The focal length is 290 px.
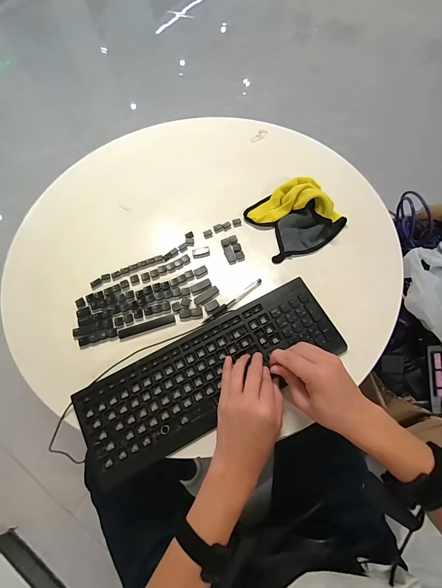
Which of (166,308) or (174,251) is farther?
(174,251)

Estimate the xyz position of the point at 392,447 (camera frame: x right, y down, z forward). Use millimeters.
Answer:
(209, 187, 356)

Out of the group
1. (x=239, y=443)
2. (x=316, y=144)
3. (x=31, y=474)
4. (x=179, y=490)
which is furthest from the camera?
(x=31, y=474)

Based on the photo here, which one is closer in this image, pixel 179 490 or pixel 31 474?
pixel 179 490

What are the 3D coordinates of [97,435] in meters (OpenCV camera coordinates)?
(-0.183, 0.211, 0.435)

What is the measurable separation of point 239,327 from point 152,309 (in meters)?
0.162

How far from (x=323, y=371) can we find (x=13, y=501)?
3.959ft

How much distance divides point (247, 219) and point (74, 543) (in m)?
1.159

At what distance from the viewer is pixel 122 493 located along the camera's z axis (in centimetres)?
56.0

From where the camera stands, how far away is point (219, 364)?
468 mm

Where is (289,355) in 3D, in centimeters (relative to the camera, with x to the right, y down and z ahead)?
(9.4, 8.4, 40.2)

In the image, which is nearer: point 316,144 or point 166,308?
point 166,308

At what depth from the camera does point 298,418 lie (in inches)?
17.40

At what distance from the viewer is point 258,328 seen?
48.8 centimetres

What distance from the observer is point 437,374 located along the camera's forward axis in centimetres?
63.3

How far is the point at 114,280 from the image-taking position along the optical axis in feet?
1.850

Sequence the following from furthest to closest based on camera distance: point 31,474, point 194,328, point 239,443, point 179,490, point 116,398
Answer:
point 31,474 → point 179,490 → point 194,328 → point 116,398 → point 239,443

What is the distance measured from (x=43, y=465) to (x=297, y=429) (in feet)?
3.480

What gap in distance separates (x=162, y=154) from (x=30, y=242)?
352 mm

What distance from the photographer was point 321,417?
381 millimetres

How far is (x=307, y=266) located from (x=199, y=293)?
0.690 ft

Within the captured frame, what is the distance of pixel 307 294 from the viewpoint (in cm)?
50.7

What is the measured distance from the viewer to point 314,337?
1.563 feet
